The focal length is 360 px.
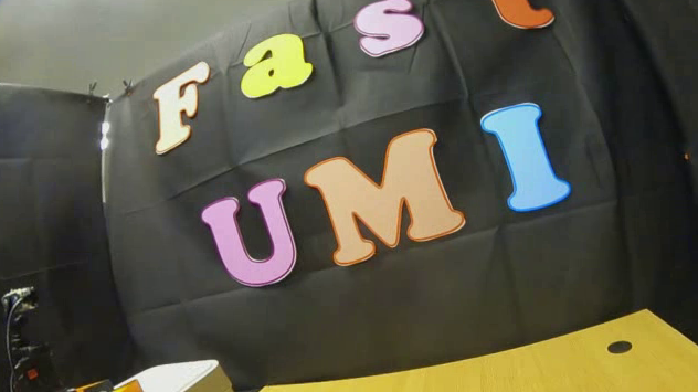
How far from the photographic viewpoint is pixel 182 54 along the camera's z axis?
1215 mm

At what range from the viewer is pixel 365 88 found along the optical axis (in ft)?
3.241

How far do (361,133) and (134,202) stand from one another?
33.57 inches

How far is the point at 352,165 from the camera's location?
0.957m

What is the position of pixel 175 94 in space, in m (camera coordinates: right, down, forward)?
(-0.639, -0.451, 1.181)

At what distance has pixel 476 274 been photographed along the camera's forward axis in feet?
2.762

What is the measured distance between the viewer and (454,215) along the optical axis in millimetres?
872

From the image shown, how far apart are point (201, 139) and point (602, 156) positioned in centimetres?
116.7

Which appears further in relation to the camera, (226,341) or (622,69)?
(226,341)

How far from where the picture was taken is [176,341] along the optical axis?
3.501 ft

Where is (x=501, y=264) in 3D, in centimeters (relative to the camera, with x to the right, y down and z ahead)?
(37.7, 18.2, 82.7)

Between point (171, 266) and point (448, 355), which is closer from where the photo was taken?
point (448, 355)

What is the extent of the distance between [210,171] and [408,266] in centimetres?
68.1

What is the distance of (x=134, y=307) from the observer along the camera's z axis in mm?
1126

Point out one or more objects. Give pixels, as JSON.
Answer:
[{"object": "cable", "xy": [10, 357]}]

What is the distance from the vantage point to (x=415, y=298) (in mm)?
877

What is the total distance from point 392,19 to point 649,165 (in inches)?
34.48
